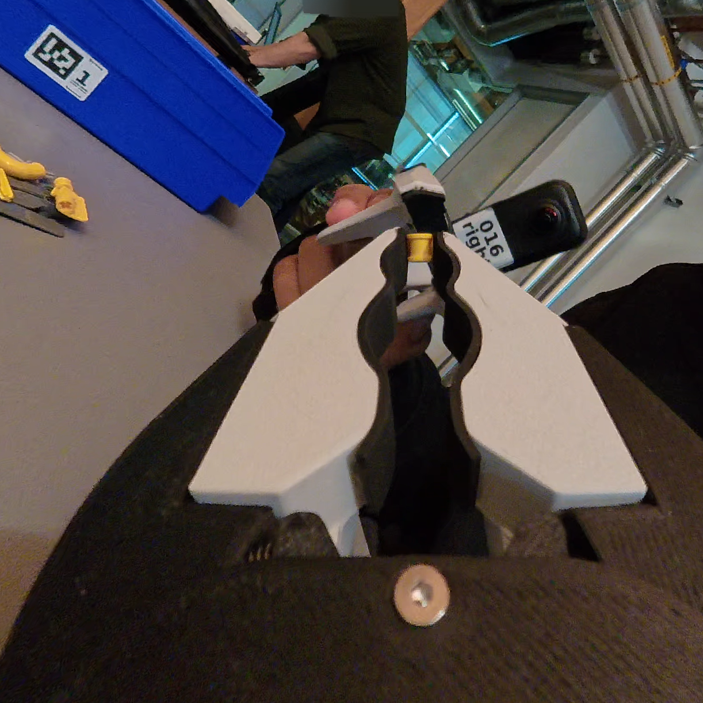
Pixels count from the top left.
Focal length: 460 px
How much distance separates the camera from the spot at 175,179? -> 393 millimetres
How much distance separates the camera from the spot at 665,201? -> 2656 millimetres
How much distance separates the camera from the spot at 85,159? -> 326 millimetres
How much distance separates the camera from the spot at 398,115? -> 1961 millimetres
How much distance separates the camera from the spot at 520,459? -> 68 millimetres
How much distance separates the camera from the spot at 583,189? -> 2994 millimetres
